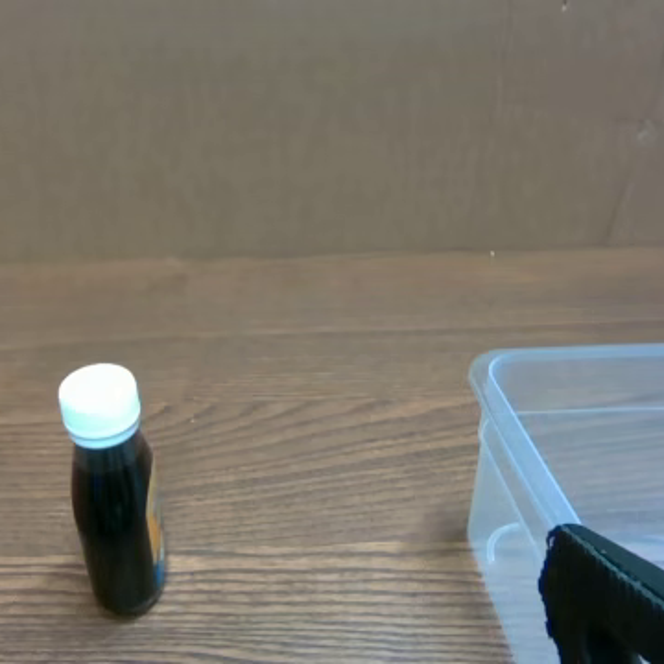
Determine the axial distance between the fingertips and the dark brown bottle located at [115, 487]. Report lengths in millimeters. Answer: About 109 millimeters
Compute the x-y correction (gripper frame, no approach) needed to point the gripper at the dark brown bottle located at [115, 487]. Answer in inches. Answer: 2.1 inches to the left / 3.2 inches down
